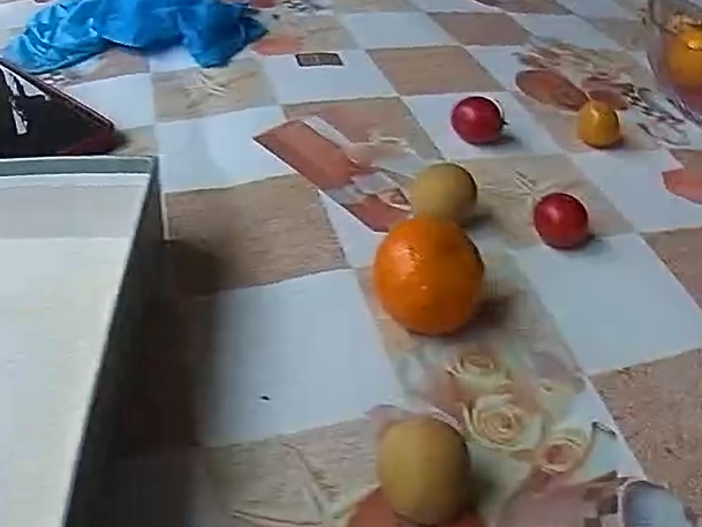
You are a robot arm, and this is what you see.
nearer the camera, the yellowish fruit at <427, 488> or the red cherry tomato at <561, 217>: the yellowish fruit
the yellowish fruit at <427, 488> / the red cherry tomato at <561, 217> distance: 139 millimeters
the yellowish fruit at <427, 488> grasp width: 23 millimeters
